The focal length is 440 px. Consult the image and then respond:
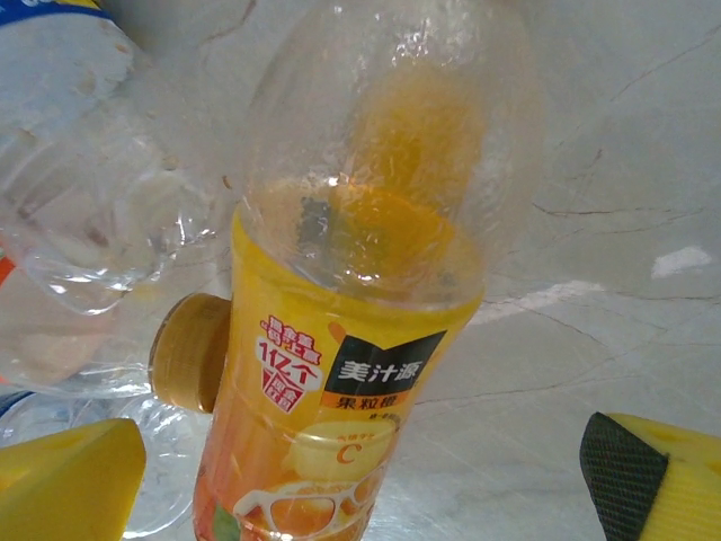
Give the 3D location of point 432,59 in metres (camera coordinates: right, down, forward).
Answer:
(0.020, -0.056, 0.116)

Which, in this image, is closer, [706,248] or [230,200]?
[706,248]

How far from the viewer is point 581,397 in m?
0.140

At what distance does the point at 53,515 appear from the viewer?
0.067 metres

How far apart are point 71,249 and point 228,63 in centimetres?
7.1

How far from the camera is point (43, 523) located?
6.5 cm

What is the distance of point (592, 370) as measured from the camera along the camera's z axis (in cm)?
13.6

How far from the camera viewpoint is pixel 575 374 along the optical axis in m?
0.138

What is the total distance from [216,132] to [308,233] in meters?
0.077

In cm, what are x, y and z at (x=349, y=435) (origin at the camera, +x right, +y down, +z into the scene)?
(-0.1, 3.9, 10.7)

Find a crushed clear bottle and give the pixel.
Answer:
(91,225)

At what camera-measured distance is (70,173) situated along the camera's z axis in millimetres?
113

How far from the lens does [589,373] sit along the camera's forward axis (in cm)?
13.6

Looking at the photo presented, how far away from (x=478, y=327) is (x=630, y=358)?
44mm

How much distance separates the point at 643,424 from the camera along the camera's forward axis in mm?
83

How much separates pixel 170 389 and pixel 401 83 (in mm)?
116

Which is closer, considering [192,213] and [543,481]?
[192,213]

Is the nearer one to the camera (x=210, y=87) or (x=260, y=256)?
(x=260, y=256)
